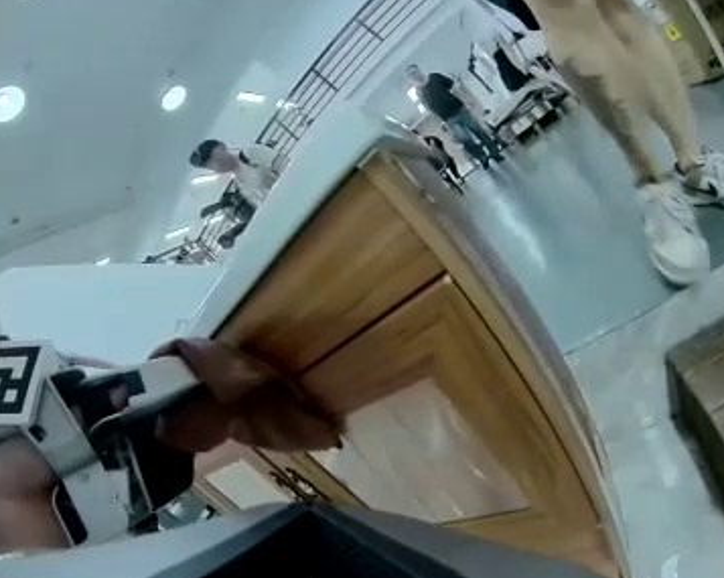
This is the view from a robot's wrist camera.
From the camera's viewpoint, the closer of pixel <106, 299> and pixel <467, 471> is pixel <467, 471>.
Pixel <114, 351> sits 279.2 centimeters from the camera.
Pixel <435, 187> has a depth from the camera of 18.4 centimeters.
